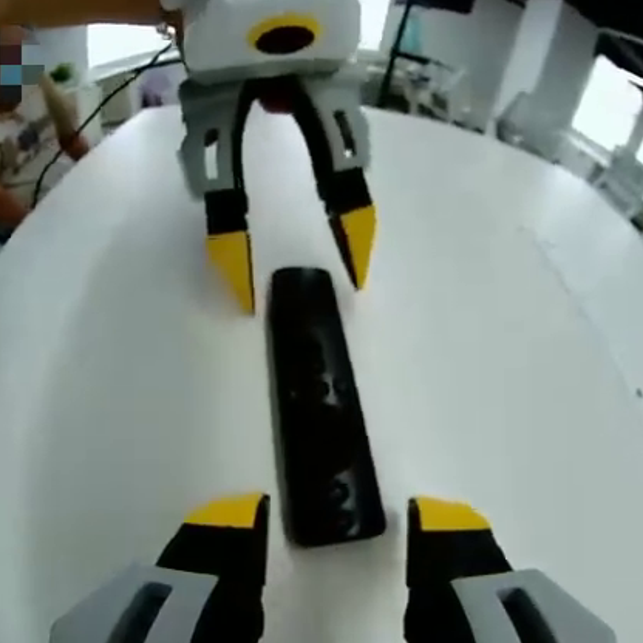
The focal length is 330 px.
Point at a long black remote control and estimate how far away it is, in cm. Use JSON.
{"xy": [334, 506], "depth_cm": 12.3}
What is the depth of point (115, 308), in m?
0.182
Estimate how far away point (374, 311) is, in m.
0.217
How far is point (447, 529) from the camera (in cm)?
8.0
